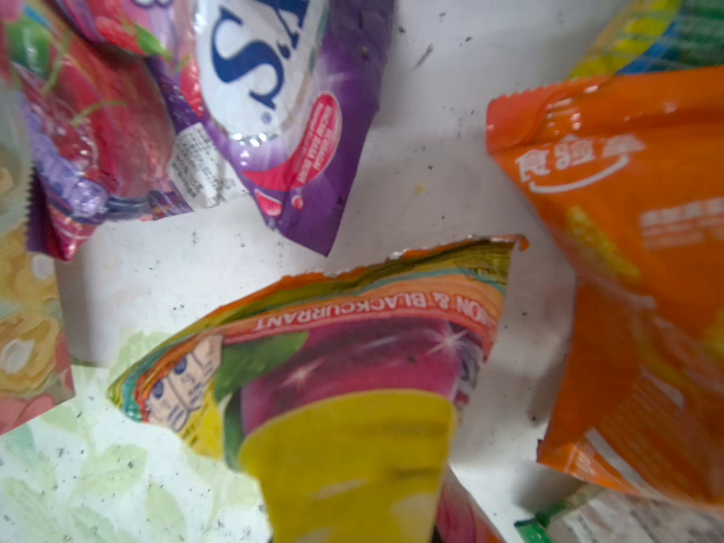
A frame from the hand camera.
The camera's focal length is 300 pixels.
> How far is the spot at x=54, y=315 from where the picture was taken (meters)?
0.139 m.
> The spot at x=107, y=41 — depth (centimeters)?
8.7 cm.
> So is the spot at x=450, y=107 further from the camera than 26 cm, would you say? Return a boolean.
False
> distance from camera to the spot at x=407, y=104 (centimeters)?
13.5 cm.
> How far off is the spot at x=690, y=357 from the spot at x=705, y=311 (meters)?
0.011 m.
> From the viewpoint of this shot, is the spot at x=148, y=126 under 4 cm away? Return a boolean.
False
